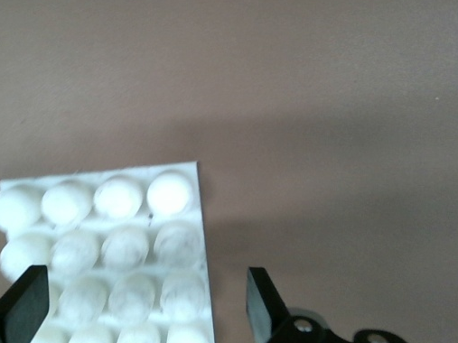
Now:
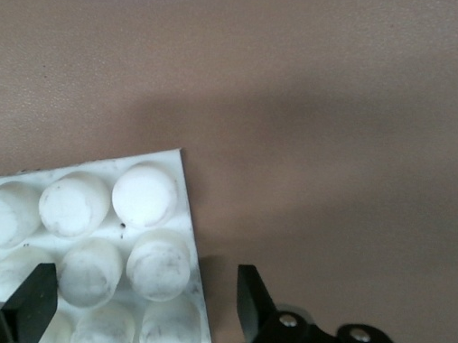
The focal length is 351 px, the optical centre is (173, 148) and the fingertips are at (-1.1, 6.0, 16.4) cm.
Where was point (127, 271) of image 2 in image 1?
[155, 247]
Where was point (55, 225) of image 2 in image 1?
[105, 212]
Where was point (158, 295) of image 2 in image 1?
[176, 266]
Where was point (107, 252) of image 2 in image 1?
[140, 234]
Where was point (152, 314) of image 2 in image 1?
[170, 280]
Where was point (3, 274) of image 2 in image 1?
[64, 246]
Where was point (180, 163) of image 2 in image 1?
[196, 172]
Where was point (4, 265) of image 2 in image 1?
[65, 240]
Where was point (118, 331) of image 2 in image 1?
[145, 292]
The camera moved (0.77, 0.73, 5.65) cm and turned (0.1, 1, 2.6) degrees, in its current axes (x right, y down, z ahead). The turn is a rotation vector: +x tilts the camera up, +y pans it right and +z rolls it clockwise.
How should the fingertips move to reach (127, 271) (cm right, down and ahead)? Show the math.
Match in image 1: (155, 247)
Lens distortion: small
Corrected for the turn = (155, 247) rotated by (-0.1, -1, -2.6) degrees = (153, 249)
Parallax in x = 153 - 127 = 26 px
Pixels from centre = 153 - 173 = -20 px
Depth = (focal length · move right - pixels from centre · move ahead) / parallax = (351 · 0.77 - (-20) · 5.65) / 26 = (270.27 - (-113)) / 26 = 383.27 / 26 = 14.7 cm
Right of the camera = (x - centre x) · depth / focal length = (127 - 173) · 14.7 / 351 = -1.9 cm
Down from the camera = (y - centre y) · depth / focal length = (271 - 148) · 14.7 / 351 = 5.2 cm
From the fingertips = (right, down, depth) - fingertips = (-1.9, 5.2, 14.7) - (-1.1, 6.0, 16.4) = (-0.8, -0.8, -1.7) cm
Between the fingers? maybe
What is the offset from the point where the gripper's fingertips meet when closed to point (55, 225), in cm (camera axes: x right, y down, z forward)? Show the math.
Match in image 1: (105, 212)
Lens distortion: small
Corrected for the turn = (105, 212) rotated by (-0.1, -1, -2.6) degrees = (102, 216)
Parallax in x = 102 - 55 = 47 px
Pixels from centre = 102 - 173 = -71 px
Depth = (focal length · move right - pixels from centre · move ahead) / parallax = (351 · 0.77 - (-71) · 5.65) / 47 = (270.27 - (-401.15)) / 47 = 671.42 / 47 = 14.3 cm
Right of the camera = (x - centre x) · depth / focal length = (55 - 173) · 14.3 / 351 = -4.8 cm
Down from the camera = (y - centre y) · depth / focal length = (225 - 148) · 14.3 / 351 = 3.1 cm
From the fingertips = (right, down, depth) - fingertips = (-4.8, 3.1, 14.3) - (-1.1, 6.0, 16.4) = (-3.7, -2.9, -2.1) cm
Between the fingers? no
